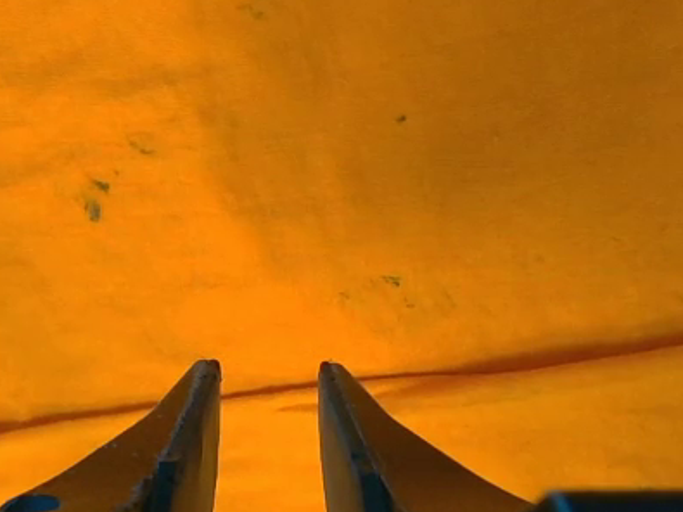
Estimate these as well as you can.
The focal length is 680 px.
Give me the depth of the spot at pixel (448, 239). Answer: 17.9 centimeters
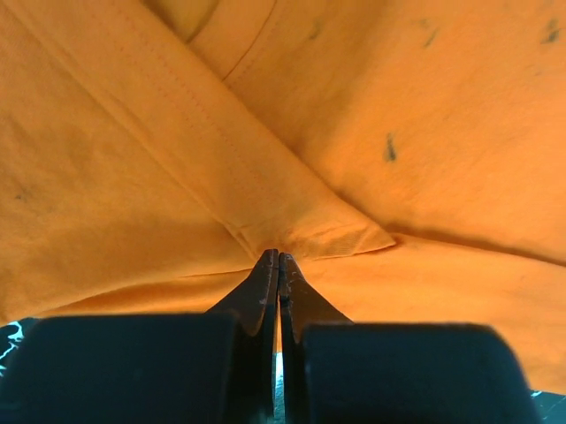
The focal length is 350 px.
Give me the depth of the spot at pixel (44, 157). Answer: 12.1 centimeters
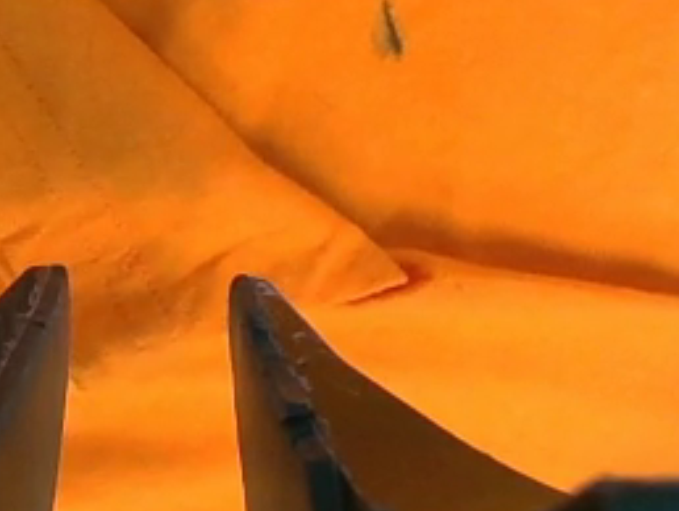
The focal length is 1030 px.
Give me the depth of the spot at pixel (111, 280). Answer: 17.3 centimeters
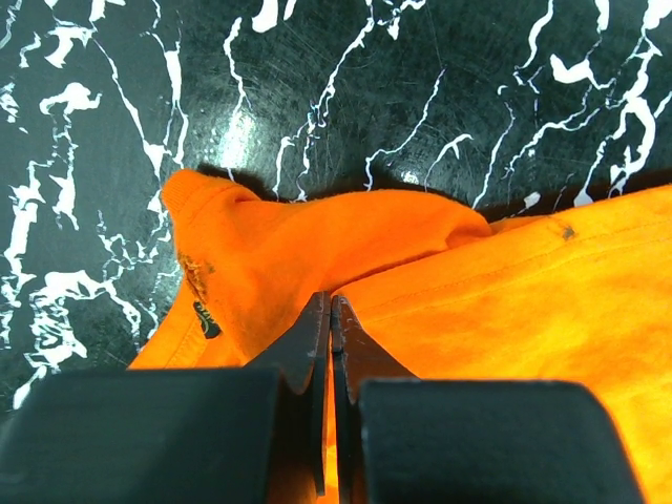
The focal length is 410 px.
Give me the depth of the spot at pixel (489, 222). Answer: 16.6 centimeters
